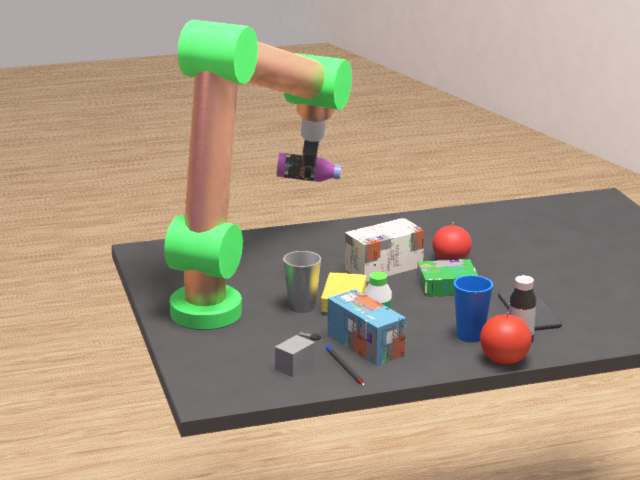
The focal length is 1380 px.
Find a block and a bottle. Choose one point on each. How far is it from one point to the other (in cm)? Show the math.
Block: at (294, 356), depth ~ 222.4 cm
Bottle: at (524, 302), depth ~ 230.8 cm
Difference in the image plane ~ 39.2 cm
Depth difference = 230.8 - 222.4 = 8.4 cm
Total distance = sqrt(difference in the image plane**2 + depth difference**2) = sqrt(39.2**2 + 8.4**2) = 40.1 cm
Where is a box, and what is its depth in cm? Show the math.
Pixel: (366, 327)
Edge pixels: (328, 305), (404, 349)
Span in the image = sqrt((404 - 328)**2 + (349 - 305)**2) = 88 px
Actual span ~ 15.0 cm
Depth = focal length * actual span / span in the image = 1380 * 15.0 / 88 = 235.2 cm
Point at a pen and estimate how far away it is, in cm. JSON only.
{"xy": [345, 365], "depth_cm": 225.6}
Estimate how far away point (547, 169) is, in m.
5.389
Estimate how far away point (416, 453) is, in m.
3.536
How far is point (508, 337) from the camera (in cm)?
223.6
